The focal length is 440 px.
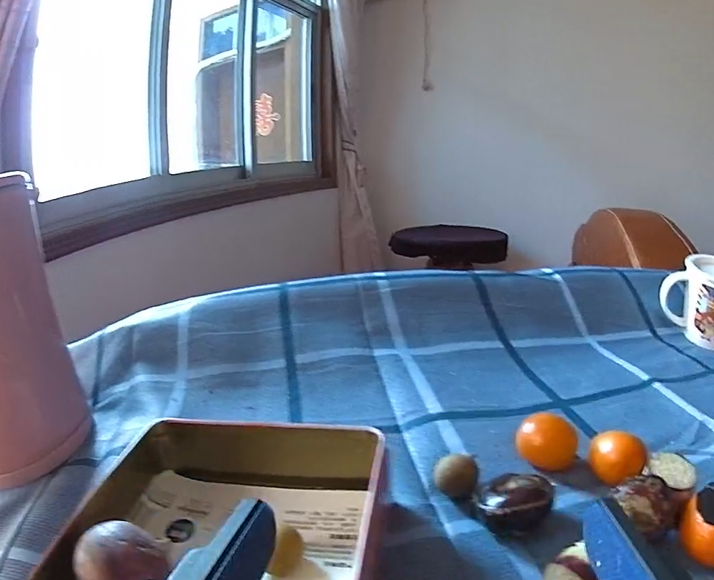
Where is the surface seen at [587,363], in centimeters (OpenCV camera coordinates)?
(22.0, 6.4, 37.6)

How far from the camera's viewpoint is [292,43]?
2112 millimetres

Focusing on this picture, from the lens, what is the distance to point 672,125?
6.222ft

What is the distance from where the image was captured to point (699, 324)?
1.313 ft

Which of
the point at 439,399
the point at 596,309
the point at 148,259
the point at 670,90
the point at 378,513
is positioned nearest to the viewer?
the point at 378,513

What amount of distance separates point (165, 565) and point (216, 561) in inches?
4.32

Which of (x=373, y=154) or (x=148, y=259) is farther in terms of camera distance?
(x=373, y=154)

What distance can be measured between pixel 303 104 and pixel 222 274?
3.722ft

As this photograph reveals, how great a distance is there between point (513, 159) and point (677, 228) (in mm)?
1203

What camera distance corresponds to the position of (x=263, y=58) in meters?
1.907

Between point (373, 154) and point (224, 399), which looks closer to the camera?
point (224, 399)

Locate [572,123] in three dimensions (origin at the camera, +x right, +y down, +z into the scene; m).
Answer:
(1.135, -0.995, 2.137)

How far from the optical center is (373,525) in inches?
6.46

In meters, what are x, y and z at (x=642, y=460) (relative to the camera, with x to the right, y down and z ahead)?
(0.164, 0.093, 0.200)

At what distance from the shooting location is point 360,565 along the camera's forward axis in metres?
0.134

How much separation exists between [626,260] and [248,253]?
140.2 centimetres

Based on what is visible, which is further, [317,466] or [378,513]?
[317,466]

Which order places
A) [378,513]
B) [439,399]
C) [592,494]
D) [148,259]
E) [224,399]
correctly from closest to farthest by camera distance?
1. [378,513]
2. [592,494]
3. [439,399]
4. [224,399]
5. [148,259]

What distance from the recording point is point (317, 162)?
231.3cm

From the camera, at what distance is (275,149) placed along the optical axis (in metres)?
2.127

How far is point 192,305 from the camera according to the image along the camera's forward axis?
1.439 ft

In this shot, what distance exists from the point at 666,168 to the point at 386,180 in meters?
1.647

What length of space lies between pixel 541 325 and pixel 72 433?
461 millimetres
